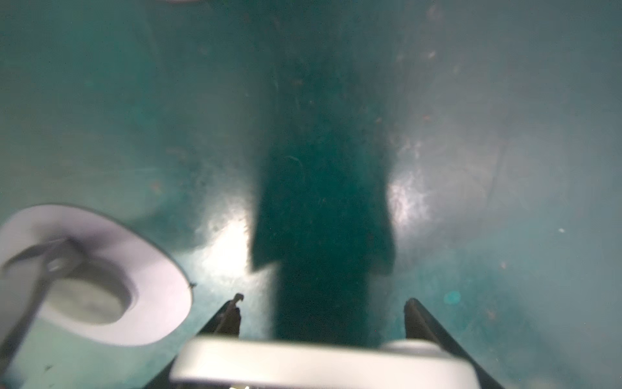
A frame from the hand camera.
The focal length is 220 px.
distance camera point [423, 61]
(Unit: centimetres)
6.9
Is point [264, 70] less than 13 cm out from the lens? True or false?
True
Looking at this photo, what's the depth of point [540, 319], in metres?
0.126
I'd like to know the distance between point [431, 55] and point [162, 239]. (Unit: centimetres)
12.2
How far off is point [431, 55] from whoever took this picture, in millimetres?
68
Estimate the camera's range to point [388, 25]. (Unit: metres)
0.064
